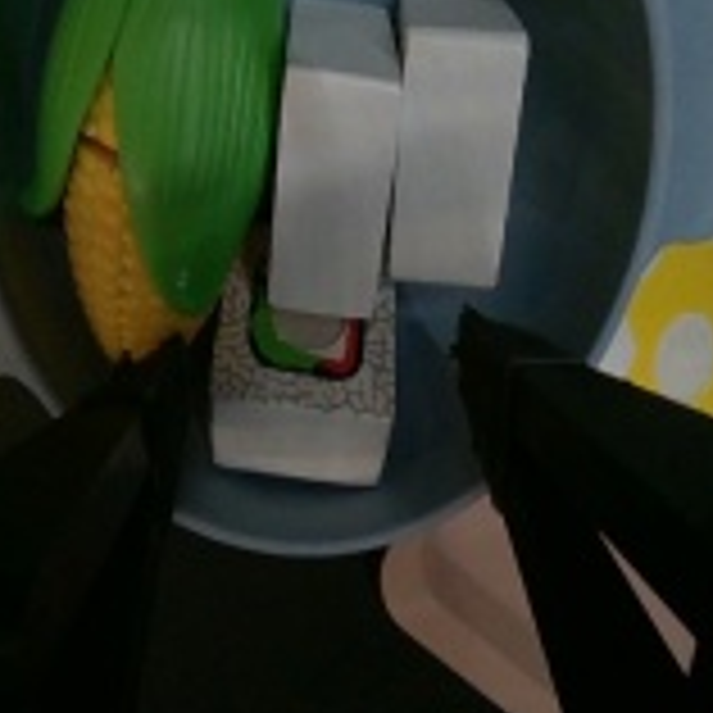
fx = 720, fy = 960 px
Determine whether the spot at (274, 388) is positioned farther from the camera than the spot at (165, 147).

Yes

How much distance separates the camera from the spot at (415, 97), in cm? Reply in plain English.

The camera depth at the spot at (415, 97) is 13.4 cm.

Has the green husk at (138, 106) got more than 5 cm of space between it and the camera?

Yes

What's the as-the-crow-flies distance from the green husk at (138, 106) to the spot at (601, 311), in cm? Reply in plain English.

The estimated distance from the spot at (601, 311) to the green husk at (138, 106) is 9.0 cm.

Looking at this photo, what's the depth of the spot at (138, 202), in cm? Reply in plain English.

The estimated depth of the spot at (138, 202) from the camera is 12.6 cm.

So how far is the spot at (206, 283) from the spot at (292, 47), in cm? Reply in plain English.

The distance from the spot at (206, 283) to the spot at (292, 47) is 3.8 cm.

